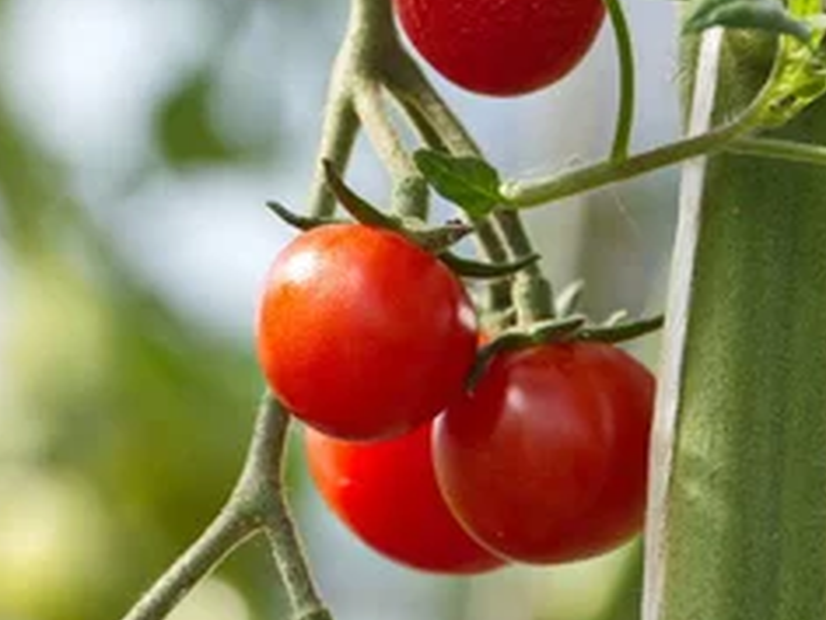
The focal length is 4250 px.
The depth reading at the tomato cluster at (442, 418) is 48.1 cm.
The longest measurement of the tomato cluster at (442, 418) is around 4.9 cm.
